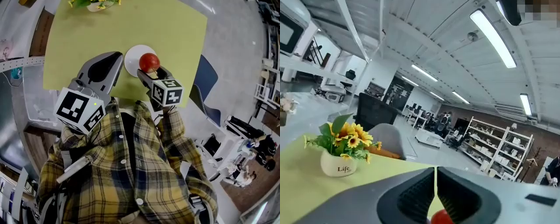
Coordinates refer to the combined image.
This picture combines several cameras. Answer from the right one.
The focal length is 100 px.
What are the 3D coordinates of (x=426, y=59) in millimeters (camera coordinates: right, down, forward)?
(208, -2059, 3657)

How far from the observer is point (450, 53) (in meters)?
2.674

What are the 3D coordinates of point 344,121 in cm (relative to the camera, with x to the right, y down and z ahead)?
(-20.1, 2.2, 23.6)

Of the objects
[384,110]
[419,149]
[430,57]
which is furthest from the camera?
[430,57]

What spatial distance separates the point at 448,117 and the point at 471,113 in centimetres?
130.5

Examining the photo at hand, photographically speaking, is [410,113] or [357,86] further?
[410,113]

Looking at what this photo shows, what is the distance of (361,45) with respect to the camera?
100.8cm

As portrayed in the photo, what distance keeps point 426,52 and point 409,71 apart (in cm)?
185.6

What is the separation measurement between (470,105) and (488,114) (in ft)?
3.312

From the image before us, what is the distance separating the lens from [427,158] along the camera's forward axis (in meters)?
2.460

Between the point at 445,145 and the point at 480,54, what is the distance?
395.5cm

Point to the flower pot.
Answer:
(342, 163)

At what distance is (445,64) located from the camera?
3.275 m

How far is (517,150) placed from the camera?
2.590 meters

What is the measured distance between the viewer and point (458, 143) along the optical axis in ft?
14.518

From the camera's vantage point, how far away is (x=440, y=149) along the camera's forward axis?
3.584 m

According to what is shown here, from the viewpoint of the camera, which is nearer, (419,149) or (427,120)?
(419,149)

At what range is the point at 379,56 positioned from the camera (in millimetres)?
4498
